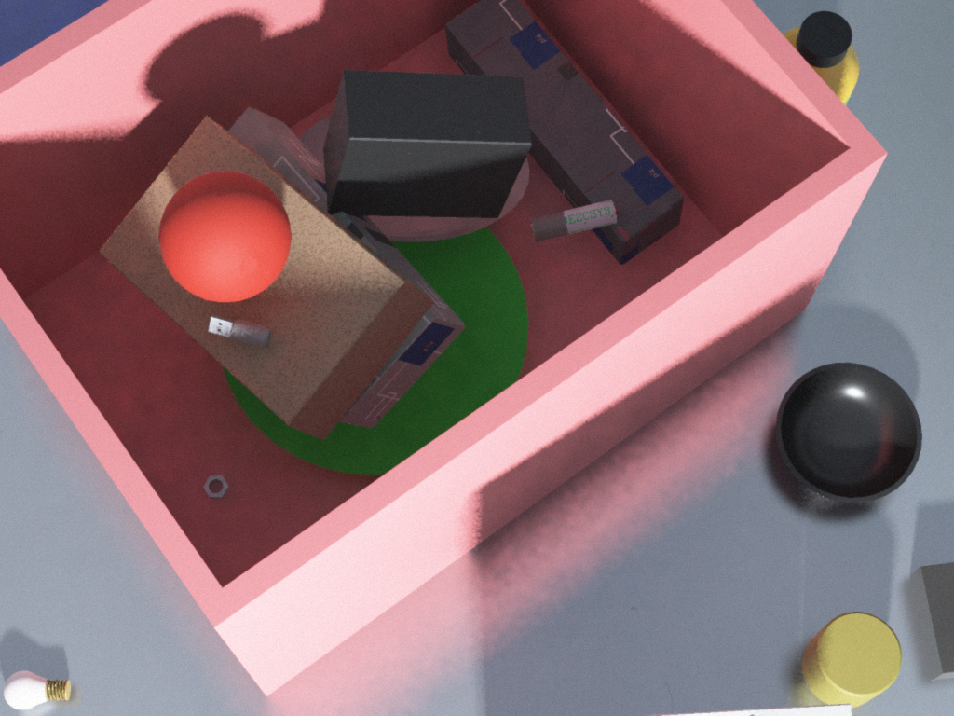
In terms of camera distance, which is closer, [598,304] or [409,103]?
[409,103]

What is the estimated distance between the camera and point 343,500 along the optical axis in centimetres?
103.4

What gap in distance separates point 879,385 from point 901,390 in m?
0.014

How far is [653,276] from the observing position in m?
1.081

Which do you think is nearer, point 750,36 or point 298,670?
point 750,36

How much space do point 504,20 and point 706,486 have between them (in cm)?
31.4

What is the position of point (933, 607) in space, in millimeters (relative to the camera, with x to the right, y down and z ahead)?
(259, 141, 992)

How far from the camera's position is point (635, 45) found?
102.7cm

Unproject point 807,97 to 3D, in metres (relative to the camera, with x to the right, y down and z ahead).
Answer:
(0.166, -0.131, 0.879)

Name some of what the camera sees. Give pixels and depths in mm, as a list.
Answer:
- battery [574, 220]: 1036 mm
- box [569, 125]: 1067 mm

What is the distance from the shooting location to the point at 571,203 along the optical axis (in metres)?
1.094

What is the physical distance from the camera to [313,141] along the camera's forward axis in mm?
1076

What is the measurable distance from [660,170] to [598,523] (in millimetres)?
215

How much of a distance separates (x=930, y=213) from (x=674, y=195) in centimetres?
17.2

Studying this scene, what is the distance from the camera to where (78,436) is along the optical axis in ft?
3.440

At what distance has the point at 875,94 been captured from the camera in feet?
3.693

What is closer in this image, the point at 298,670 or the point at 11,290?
the point at 11,290

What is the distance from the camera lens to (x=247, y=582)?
798 millimetres
